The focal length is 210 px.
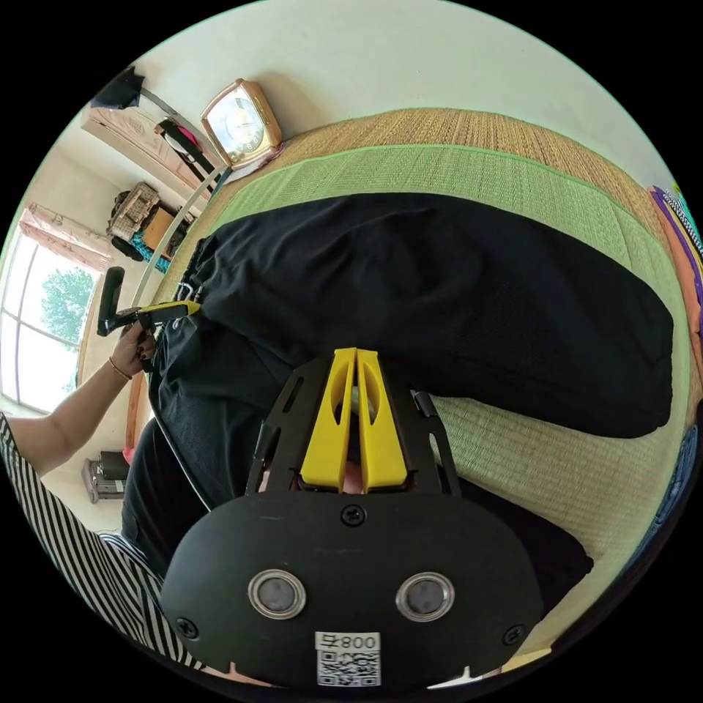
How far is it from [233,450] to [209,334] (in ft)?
0.65

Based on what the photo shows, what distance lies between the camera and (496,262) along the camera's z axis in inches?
6.27

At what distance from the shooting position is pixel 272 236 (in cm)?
30.4

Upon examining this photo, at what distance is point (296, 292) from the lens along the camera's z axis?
0.798 ft

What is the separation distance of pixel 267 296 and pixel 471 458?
294 mm

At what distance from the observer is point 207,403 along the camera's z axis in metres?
0.27

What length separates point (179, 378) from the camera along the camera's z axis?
32.0 cm

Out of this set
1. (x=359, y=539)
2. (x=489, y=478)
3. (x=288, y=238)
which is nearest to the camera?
(x=359, y=539)

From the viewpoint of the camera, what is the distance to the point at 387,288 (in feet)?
0.65

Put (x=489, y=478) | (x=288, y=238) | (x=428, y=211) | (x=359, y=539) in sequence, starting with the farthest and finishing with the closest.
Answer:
(x=288, y=238) → (x=428, y=211) → (x=489, y=478) → (x=359, y=539)

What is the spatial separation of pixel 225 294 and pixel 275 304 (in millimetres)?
124

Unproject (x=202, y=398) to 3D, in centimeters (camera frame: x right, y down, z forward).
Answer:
(-23.6, 6.4, 28.0)

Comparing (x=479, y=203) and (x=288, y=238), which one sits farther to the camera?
(x=288, y=238)

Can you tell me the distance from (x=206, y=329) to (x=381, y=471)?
1.170 ft

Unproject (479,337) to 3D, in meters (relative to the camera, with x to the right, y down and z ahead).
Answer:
(0.112, -0.018, 0.155)

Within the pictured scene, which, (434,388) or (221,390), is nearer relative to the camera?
(434,388)

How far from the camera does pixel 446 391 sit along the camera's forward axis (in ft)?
0.53

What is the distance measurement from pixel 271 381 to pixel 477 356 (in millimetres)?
212

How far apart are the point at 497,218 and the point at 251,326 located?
0.33 m

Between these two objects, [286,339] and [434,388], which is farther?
[286,339]

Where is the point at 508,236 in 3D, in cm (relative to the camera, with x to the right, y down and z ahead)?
(17.0, -12.9, 15.5)

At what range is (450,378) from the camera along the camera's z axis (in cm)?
16.0

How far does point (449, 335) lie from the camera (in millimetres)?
166
